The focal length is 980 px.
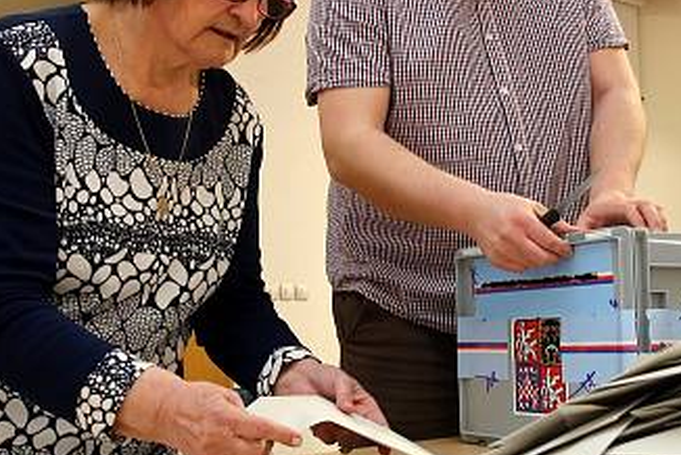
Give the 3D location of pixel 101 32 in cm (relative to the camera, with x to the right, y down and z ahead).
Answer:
(-24, -20, 110)

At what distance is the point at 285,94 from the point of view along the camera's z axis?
4.52 metres

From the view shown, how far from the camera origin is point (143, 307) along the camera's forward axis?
1.08 meters

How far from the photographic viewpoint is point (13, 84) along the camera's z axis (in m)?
1.01

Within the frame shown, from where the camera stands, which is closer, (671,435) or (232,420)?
(671,435)

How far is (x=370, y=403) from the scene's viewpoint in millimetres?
1066

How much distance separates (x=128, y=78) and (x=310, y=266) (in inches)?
137

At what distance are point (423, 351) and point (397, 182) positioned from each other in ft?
0.87

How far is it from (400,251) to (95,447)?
0.50 m

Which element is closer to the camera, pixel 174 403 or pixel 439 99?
pixel 174 403

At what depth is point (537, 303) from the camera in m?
1.02

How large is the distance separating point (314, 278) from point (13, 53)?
3521mm

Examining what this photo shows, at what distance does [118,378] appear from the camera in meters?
0.87

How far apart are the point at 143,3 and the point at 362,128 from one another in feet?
1.14

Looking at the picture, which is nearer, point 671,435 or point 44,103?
point 671,435

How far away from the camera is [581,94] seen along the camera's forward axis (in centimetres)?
146

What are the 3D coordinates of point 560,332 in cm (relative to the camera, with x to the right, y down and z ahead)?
(22, 11, 98)

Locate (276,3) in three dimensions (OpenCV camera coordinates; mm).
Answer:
(-66, -251, 1137)

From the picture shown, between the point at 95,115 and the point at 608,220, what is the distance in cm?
56

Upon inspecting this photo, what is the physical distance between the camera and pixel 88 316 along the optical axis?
105 cm

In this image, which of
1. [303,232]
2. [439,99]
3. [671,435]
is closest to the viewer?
[671,435]

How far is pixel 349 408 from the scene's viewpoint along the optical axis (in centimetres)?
103

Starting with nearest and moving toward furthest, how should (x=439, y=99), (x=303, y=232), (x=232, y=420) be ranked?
(x=232, y=420)
(x=439, y=99)
(x=303, y=232)
